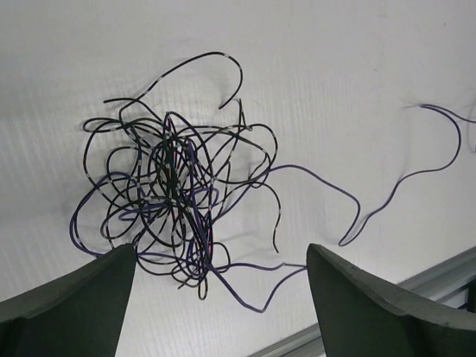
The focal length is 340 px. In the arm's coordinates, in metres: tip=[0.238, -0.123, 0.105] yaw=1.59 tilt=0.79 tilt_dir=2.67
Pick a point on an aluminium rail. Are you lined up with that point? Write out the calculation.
Aluminium rail: pixel (297, 349)
Where the gripper would land if lowered vertically: (150, 217)
Gap right in the picture: about 0.144 m
Gap up in the picture: about -0.148 m
Picture right, in the arm's axes = (cos(yaw), sin(yaw)) = (cos(1.59), sin(1.59)) = (-0.019, 1.000)
Picture up, in the arm's axes = (-sin(yaw), cos(yaw)) = (-1.000, -0.019)
Move = gap right * picture right + gap up * picture up = 0.144 * (-0.019, 1.000) + (-0.148) * (-1.000, -0.019) = (0.145, 0.147) m
Goal = tip + move = (0.238, -0.123) + (0.145, 0.147) = (0.383, 0.024) m
Length of the move = sqrt(0.145^2 + 0.147^2) = 0.206 m
Lined up (within 0.02 m)? 0.206 >= 0.02, so no
